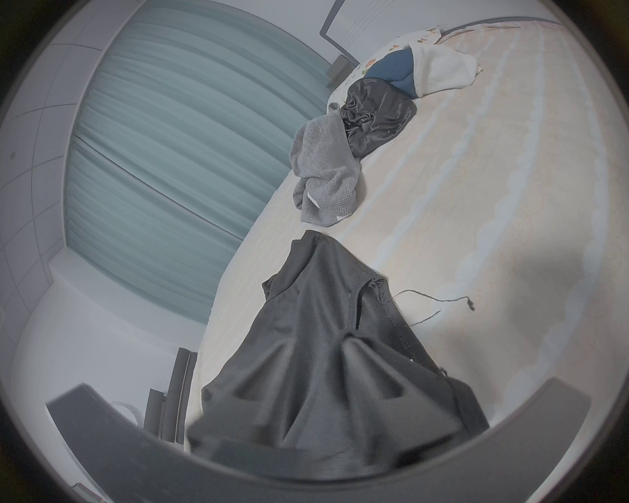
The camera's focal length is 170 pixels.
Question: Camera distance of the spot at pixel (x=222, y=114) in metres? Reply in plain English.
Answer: 0.964 m, roughly.

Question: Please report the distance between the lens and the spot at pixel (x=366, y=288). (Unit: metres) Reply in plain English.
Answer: Estimated at 0.150 m.

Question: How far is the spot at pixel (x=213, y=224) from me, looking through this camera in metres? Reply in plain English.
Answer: About 1.412 m from the camera.

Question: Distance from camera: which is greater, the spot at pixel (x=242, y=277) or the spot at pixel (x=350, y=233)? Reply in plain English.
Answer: The spot at pixel (x=242, y=277) is deeper.

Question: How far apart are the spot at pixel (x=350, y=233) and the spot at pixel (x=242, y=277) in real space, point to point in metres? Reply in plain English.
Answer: I'd say 0.547 m.

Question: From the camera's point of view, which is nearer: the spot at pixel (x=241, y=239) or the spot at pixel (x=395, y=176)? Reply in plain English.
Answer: Pretty sure it's the spot at pixel (x=395, y=176).

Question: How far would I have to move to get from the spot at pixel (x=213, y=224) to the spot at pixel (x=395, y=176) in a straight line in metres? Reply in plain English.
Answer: ~1.599 m

